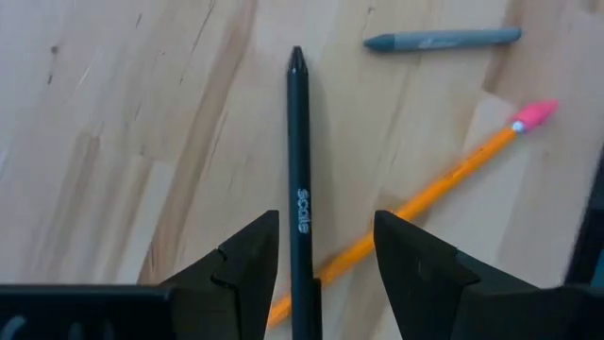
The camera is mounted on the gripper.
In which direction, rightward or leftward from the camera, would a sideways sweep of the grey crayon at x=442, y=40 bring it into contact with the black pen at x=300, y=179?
Leftward
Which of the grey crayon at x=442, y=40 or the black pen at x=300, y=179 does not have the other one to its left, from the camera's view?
The black pen
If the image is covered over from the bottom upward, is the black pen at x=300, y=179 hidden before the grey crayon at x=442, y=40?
Yes
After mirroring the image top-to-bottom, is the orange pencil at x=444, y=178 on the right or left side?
Right
